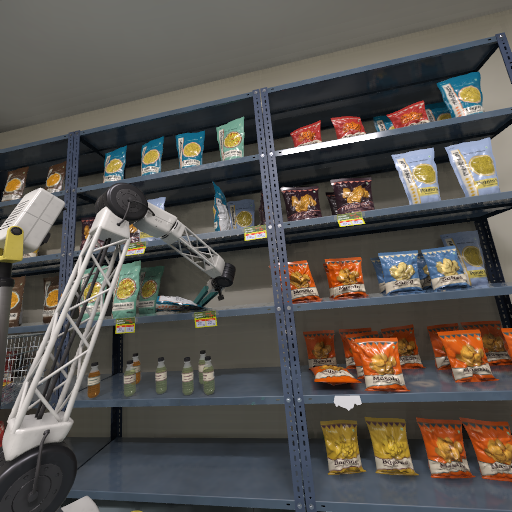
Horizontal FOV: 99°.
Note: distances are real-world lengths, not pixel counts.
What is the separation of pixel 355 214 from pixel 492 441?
1.144 metres

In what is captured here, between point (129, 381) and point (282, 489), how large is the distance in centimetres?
88.0

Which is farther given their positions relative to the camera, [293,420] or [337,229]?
[337,229]

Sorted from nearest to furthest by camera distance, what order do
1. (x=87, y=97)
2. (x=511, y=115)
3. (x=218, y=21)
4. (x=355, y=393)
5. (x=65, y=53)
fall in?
1. (x=355, y=393)
2. (x=511, y=115)
3. (x=218, y=21)
4. (x=65, y=53)
5. (x=87, y=97)

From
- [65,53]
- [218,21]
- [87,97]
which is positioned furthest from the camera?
[87,97]

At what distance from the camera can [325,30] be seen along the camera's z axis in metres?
1.522

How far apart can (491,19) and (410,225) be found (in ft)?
5.250

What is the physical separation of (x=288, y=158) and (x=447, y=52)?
930 millimetres

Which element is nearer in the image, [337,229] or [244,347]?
[337,229]

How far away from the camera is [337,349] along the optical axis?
52.85 inches

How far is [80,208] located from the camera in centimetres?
157.7

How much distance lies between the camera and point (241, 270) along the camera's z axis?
1.518 meters

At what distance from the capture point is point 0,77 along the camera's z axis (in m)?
1.630

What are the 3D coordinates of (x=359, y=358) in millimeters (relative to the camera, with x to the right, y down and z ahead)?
(522, 517, 1096)

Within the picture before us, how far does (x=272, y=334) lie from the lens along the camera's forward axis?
1418 millimetres

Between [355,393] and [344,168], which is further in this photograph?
[344,168]

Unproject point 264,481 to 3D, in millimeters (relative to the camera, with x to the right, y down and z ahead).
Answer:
(40, 1052, 1012)

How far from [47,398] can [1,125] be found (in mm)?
2886

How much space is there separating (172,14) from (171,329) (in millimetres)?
2044

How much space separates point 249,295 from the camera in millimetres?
1482

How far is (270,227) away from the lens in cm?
110.0

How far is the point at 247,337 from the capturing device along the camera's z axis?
144.1cm

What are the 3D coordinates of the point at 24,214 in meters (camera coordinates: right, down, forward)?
(-0.725, -0.130, 0.680)
